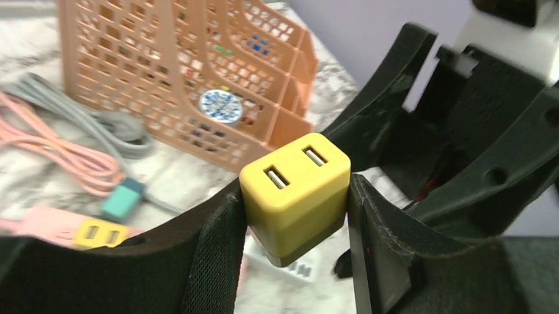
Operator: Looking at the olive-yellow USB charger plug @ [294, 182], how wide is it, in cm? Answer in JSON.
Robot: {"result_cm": 4.6}
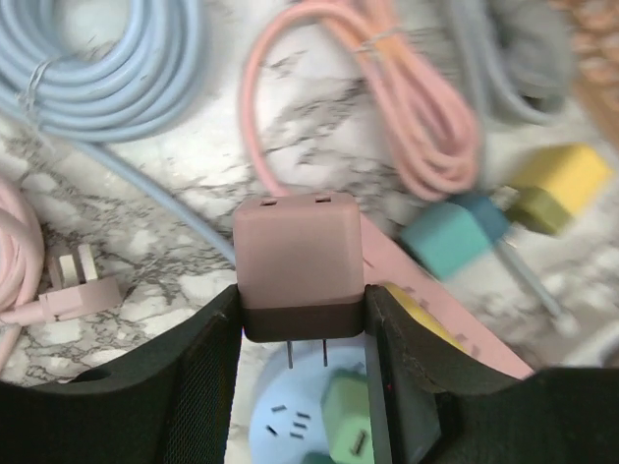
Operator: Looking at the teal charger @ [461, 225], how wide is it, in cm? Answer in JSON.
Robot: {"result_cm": 4.6}
